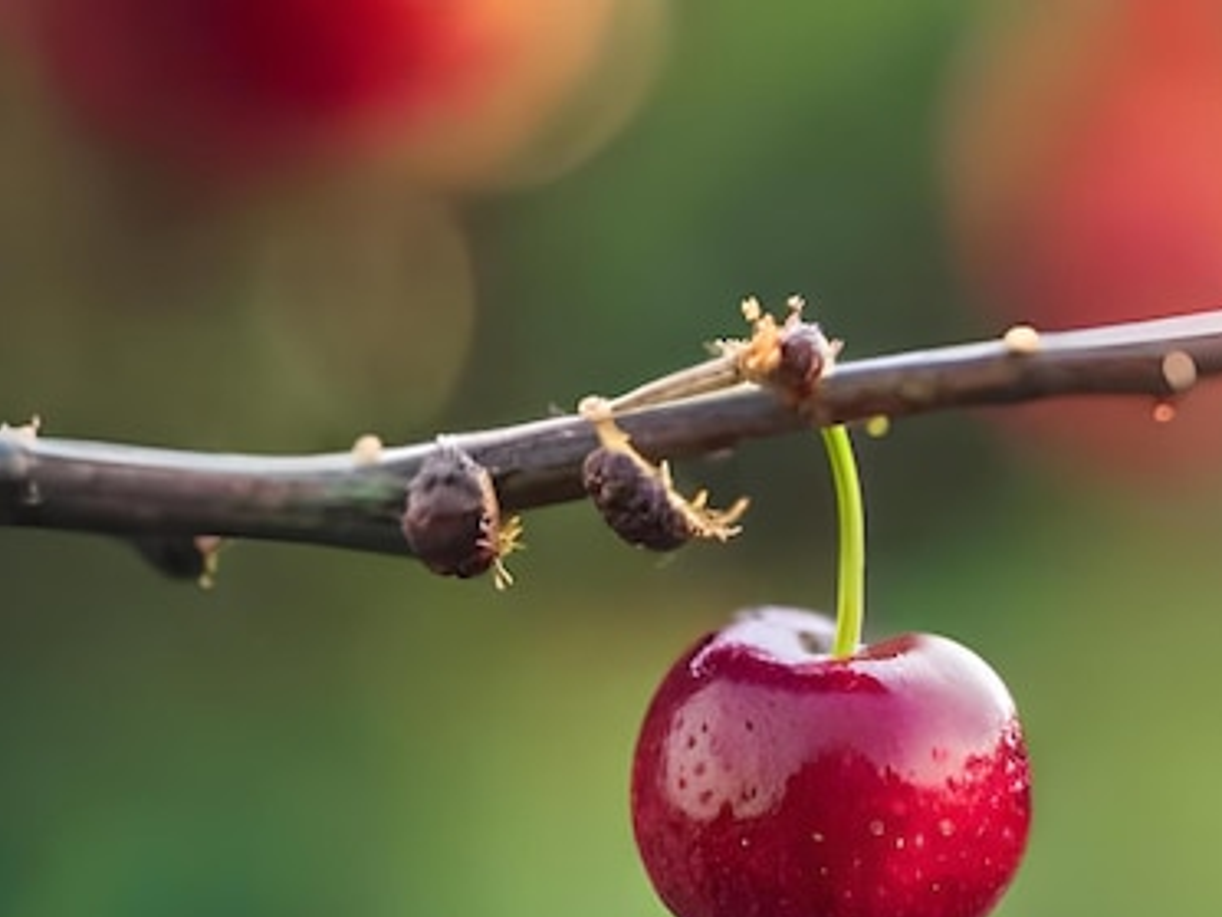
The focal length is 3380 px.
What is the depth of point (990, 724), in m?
0.223
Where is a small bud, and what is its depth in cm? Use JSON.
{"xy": [652, 504], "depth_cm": 18.4}
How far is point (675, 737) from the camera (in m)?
0.222
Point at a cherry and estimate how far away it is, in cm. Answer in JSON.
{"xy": [829, 790], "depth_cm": 21.7}
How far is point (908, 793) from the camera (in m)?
0.218
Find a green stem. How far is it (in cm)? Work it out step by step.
Pixel: (849, 540)
Edge pixels: (842, 425), (852, 655)
Span in pixels = √((852 − 842)² + (655 − 425)²) = 230 px
Real span ≈ 1.5 cm
Depth = focal length × real span / span in pixels = 3380 × 1.5 / 230 = 22.0 cm
